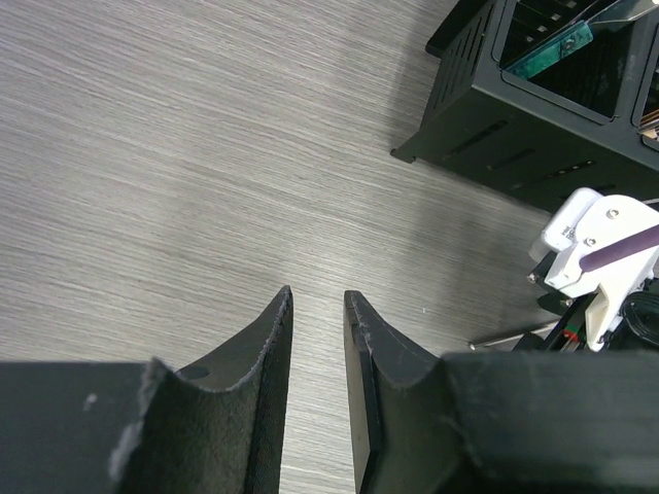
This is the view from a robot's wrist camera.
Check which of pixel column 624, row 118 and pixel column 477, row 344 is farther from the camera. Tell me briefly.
Farther: pixel column 477, row 344
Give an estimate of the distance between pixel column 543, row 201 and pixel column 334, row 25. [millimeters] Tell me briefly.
Somewhere around 224 millimetres.
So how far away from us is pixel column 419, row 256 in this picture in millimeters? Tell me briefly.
It's about 335 millimetres away.
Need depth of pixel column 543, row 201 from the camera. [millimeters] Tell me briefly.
It's 324 millimetres away.
